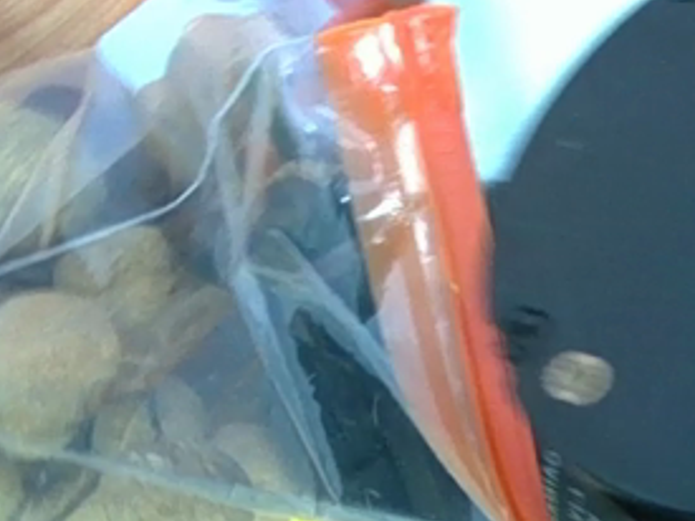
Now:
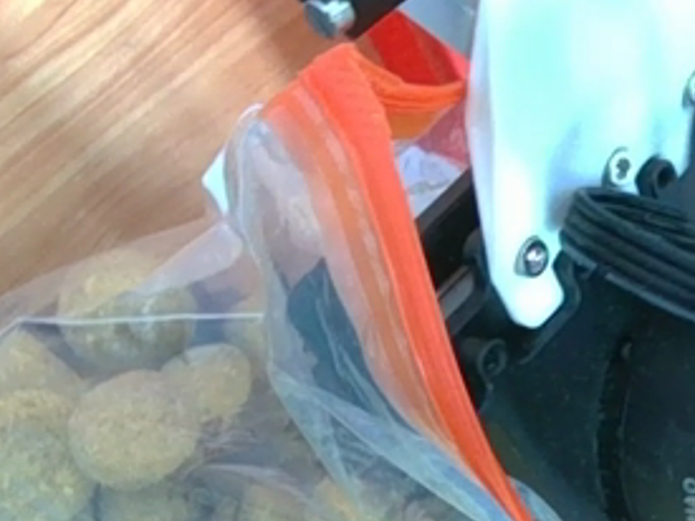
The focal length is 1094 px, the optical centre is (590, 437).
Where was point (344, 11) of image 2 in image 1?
moved
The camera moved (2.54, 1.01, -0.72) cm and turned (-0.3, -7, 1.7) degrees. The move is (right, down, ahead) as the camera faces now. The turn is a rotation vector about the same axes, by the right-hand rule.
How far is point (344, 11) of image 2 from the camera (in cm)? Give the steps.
Same point in image 1: it moved, so can't triangulate
Depth ≈ 13.2 cm
